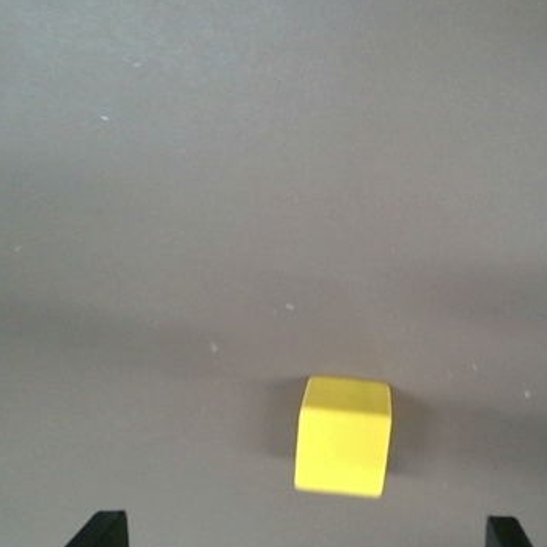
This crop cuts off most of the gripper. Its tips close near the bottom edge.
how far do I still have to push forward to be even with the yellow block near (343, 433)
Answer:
Roughly 162 millimeters ahead of the tips.
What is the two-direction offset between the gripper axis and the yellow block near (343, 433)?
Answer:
It's 7 millimeters right and 26 millimeters down in the gripper's frame.
